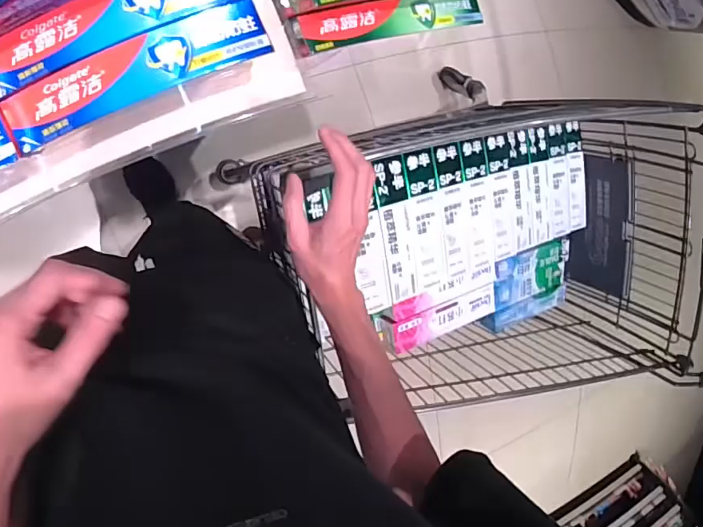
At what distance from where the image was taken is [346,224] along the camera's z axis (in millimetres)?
424

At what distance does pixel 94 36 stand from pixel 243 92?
0.176 meters

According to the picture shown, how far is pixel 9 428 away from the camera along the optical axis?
216mm

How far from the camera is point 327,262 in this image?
17.30 inches

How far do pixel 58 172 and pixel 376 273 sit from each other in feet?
1.455

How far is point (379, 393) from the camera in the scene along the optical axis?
0.441 meters

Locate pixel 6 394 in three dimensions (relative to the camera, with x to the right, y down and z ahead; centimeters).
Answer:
(-18.6, 6.7, 21.2)

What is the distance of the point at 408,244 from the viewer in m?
0.727

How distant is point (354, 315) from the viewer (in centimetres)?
45.7

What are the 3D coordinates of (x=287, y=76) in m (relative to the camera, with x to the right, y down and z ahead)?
(-0.057, -0.206, 0.512)

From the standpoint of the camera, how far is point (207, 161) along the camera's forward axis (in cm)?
128.2

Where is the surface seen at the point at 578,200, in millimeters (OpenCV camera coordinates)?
(464, -144, 913)

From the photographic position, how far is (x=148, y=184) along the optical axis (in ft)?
4.243

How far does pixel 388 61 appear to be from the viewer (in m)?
1.445
